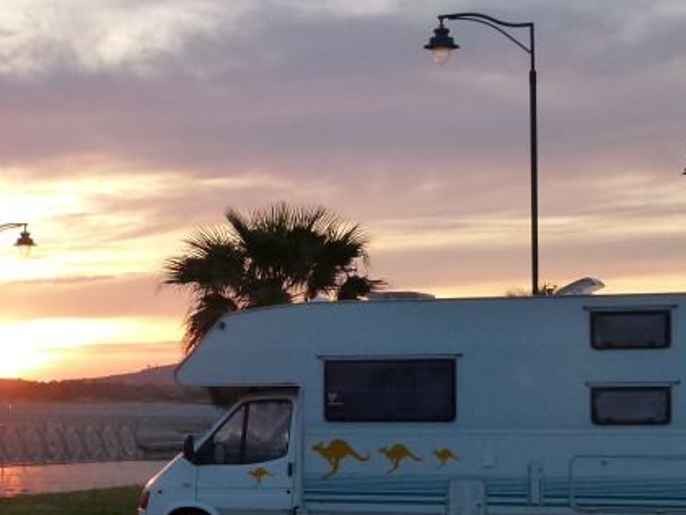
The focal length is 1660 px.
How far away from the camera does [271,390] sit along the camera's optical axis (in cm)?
1833

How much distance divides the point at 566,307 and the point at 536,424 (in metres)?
1.24

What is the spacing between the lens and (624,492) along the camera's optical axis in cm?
1658

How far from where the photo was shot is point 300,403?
17.9 m

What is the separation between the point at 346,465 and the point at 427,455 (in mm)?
934

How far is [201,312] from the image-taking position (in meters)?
27.4

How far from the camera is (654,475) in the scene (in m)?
16.5

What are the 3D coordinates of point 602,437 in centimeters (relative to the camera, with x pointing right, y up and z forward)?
(262, -182, 1675)

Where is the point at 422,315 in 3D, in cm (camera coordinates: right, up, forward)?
(85, -62, 1761)

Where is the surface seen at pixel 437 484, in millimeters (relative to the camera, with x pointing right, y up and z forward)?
(989, -2378, 17266)

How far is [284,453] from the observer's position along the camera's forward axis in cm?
1801

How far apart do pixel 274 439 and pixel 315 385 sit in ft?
2.56

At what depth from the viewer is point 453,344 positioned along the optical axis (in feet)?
57.2

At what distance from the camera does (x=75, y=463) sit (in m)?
45.4

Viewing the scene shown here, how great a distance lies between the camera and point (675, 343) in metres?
16.6

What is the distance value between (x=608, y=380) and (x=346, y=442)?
9.57ft

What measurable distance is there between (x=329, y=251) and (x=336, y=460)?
10325 mm

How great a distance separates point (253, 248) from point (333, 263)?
138 cm
